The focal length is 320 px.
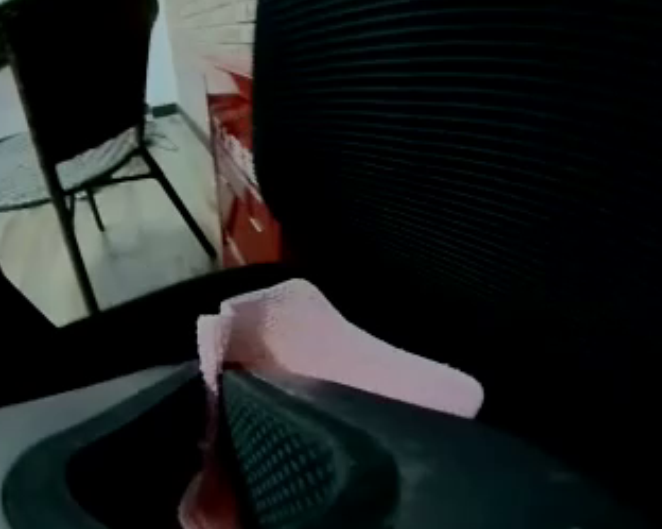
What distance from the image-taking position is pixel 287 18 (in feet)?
0.35

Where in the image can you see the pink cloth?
(344, 351)

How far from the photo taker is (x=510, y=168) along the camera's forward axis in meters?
0.09

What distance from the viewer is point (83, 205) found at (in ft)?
3.33

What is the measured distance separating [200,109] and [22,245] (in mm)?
1087

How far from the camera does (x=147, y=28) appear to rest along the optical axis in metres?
0.40

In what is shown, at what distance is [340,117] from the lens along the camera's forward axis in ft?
0.40

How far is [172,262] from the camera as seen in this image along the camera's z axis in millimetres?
864

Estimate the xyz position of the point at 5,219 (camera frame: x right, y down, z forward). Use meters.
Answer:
(-1.324, -0.124, 0.872)

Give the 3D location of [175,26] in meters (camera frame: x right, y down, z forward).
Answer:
(-0.830, -1.403, 1.399)

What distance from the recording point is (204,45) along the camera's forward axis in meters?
1.04

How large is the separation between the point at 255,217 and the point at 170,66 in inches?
82.60

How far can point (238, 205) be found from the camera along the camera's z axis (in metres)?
0.52
